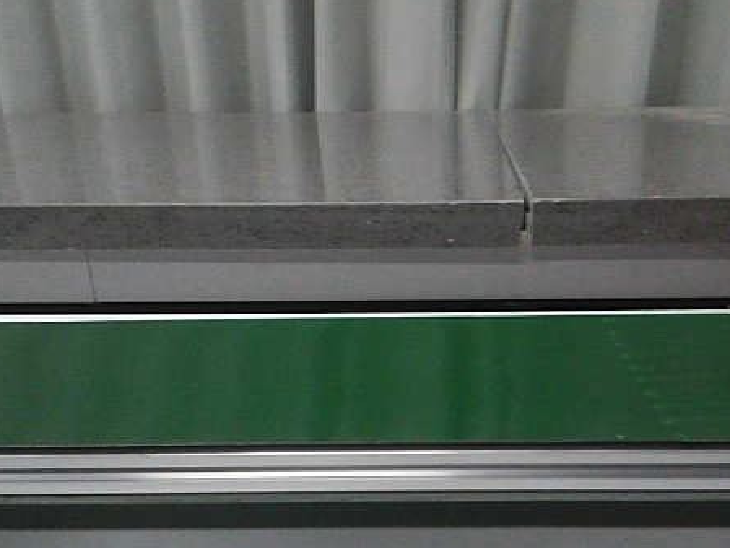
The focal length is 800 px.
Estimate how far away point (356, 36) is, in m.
1.219
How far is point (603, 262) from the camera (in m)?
0.672
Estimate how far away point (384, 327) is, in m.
0.458
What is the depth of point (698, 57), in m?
1.262
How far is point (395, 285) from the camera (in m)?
0.691
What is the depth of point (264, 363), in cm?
41.8
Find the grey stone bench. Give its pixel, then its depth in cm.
(630, 204), 63.4 cm
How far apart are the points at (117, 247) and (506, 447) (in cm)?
46.5
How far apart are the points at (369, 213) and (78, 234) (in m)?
0.244
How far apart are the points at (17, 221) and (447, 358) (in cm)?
43.8
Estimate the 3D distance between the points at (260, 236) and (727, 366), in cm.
39.5
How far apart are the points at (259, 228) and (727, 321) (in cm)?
37.3
